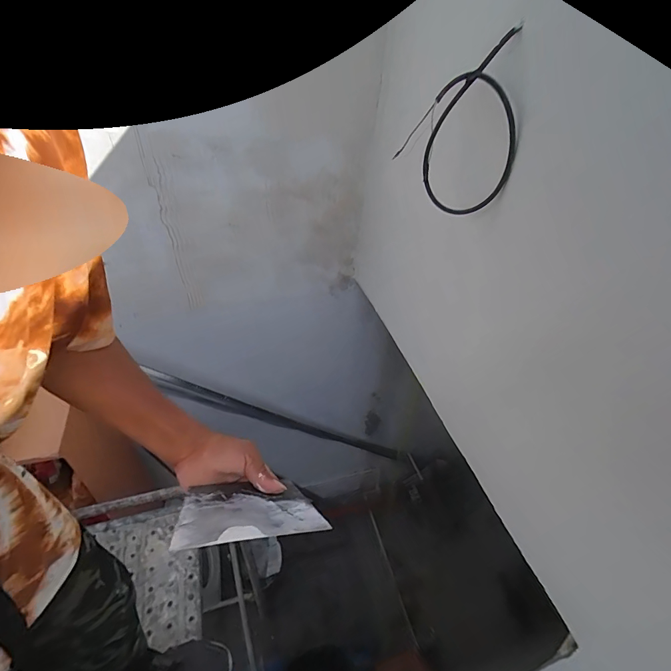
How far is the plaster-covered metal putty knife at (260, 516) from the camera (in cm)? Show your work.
Opposite edges: (169, 546), (330, 524)
True size across the view ≈ 17.0 cm
Size in the image = √((330 - 169)² + (546 - 524)²) = 162 px
Focal length ≈ 400 px
Distance from the camera = focal length × true size / size in the image = 400 × 17.0 / 162 = 42.0 cm
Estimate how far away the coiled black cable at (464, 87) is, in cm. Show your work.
Opposite edges: (522, 27), (422, 170)
True size across the view ≈ 32.9 cm
Size in the image = √((522 - 422)² + (170 - 27)²) = 174 px
Distance from the camera = focal length × true size / size in the image = 400 × 32.9 / 174 = 75.6 cm
